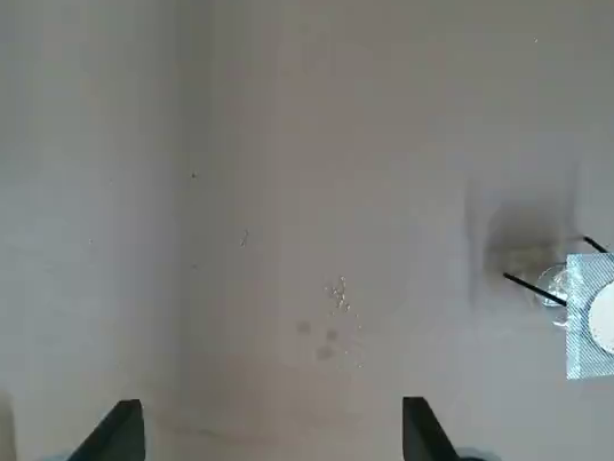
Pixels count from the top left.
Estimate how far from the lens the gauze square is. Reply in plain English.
Depth: 16.7 in.
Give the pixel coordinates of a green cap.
There isn't a green cap in this view.
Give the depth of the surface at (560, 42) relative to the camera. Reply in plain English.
It's about 19.6 in away.
